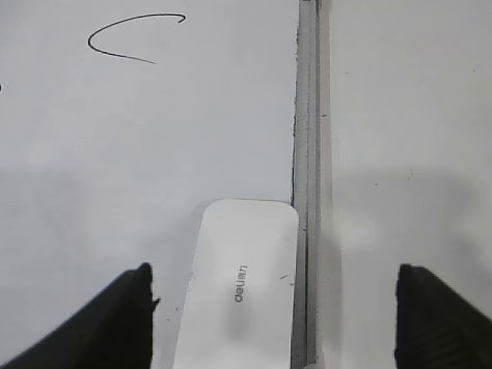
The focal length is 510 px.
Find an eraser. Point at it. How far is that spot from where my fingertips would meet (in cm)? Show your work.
Where the fingertips would meet: pixel (271, 301), depth ~ 12.1 cm
Eraser: pixel (238, 308), depth ~ 28.7 cm
Ahead = object depth - fingertip depth = 28.7 - 12.1 = 16.6 cm
Right of the fingertips ~ -2.0 cm
Down from the fingertips ~ 3.9 cm
Straight-line distance = sqrt(ahead**2 + right**2 + down**2) = sqrt(16.6**2 + (-2.0)**2 + 3.9**2) = 17.2 cm
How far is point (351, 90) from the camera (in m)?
0.45
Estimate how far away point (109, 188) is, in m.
0.38
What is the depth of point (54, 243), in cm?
35.6
